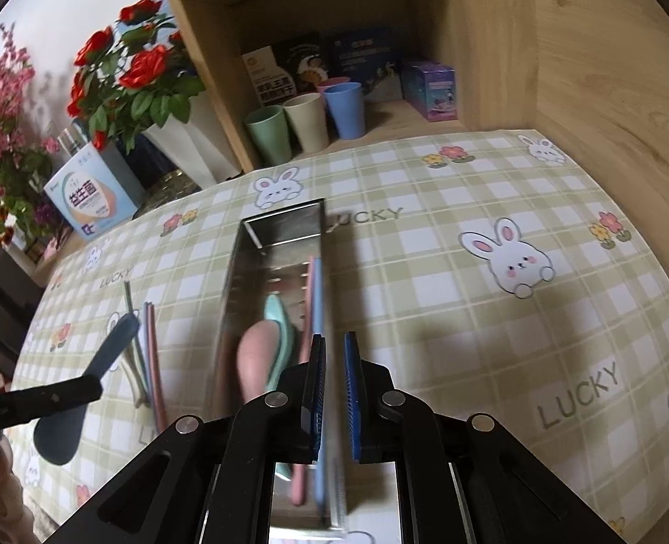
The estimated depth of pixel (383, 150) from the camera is 0.410 meters.
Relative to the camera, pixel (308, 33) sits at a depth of 0.433 meters.
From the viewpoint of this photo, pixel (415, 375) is 0.191 meters away.
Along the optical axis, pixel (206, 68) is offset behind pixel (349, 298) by 0.057 meters.
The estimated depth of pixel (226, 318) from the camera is 0.219 meters.
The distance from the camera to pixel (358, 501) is 0.141 meters.
